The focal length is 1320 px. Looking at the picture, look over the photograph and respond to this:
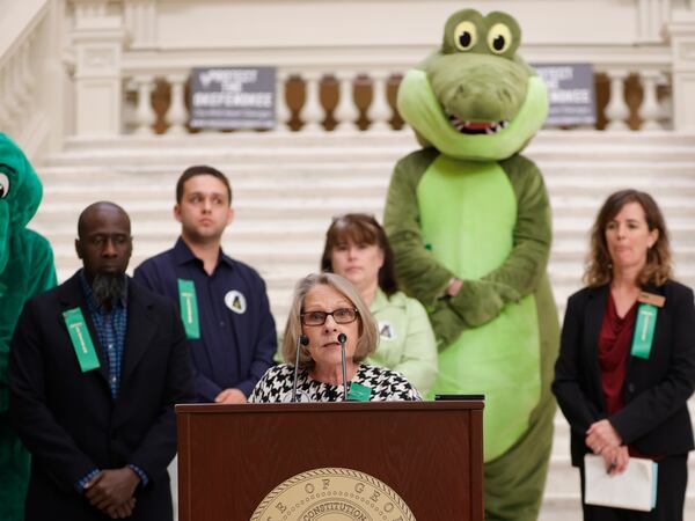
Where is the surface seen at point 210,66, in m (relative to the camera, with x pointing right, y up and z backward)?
(-0.95, 1.35, -9.16)

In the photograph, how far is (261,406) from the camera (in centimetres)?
247

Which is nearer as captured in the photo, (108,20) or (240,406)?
(240,406)

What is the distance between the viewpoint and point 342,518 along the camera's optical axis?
2412 millimetres

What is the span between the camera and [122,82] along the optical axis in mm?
9156

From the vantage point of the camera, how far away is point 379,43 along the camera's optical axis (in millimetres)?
9453

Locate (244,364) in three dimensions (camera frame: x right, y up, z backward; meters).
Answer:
(-0.33, -0.34, -4.31)

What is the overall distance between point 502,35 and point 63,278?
2786mm

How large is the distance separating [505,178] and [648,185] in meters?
3.06

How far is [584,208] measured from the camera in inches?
283

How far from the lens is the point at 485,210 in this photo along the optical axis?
451 centimetres

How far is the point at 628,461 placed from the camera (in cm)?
397

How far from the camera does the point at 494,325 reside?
14.4 ft

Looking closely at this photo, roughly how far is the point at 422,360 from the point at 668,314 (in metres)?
0.77

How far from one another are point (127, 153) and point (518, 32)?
4.00 metres

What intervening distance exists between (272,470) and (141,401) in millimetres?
1399

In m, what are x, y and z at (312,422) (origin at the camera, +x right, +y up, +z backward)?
(-0.07, -0.30, -2.46)

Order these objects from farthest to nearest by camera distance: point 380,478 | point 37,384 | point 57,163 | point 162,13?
1. point 162,13
2. point 57,163
3. point 37,384
4. point 380,478

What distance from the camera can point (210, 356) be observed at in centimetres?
427

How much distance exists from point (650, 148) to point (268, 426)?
589cm

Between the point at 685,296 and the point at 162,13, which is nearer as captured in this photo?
the point at 685,296

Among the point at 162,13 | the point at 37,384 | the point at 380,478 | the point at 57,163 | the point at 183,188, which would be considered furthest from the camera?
the point at 162,13

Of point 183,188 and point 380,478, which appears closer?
point 380,478
